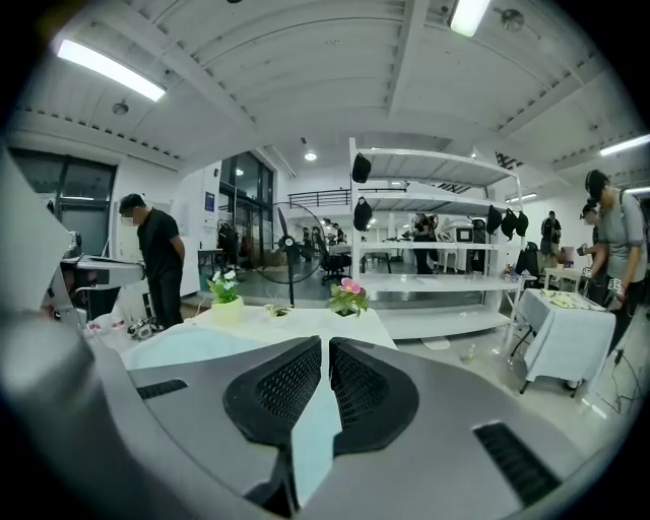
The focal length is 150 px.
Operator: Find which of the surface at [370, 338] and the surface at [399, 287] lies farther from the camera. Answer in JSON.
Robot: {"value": "surface at [399, 287]"}
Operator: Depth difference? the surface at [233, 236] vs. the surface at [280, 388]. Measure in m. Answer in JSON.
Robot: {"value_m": 3.4}
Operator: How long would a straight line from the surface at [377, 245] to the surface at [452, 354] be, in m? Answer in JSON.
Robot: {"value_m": 1.3}
